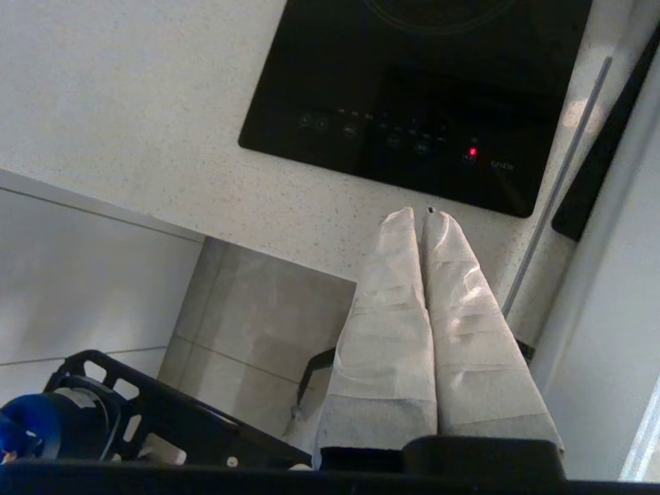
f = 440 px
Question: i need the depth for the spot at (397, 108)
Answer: 17.0 inches

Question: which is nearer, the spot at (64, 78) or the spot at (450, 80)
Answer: the spot at (450, 80)

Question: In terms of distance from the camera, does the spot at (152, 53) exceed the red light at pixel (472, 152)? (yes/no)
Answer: yes

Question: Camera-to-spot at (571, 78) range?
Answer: 15.0 inches

